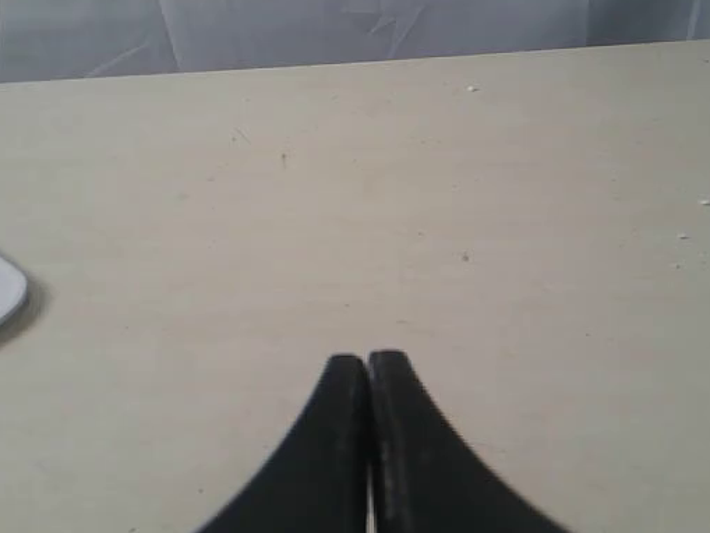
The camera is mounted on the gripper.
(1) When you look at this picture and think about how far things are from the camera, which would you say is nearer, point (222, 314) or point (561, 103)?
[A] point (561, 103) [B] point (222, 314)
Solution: [B] point (222, 314)
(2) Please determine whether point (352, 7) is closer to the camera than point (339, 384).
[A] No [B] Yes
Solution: [A] No
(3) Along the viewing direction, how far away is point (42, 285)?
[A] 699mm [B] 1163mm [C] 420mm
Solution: [C] 420mm
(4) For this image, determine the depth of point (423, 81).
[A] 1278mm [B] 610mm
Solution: [B] 610mm
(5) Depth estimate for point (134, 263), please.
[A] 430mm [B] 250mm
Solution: [A] 430mm
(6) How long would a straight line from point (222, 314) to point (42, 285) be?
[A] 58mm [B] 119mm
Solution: [B] 119mm
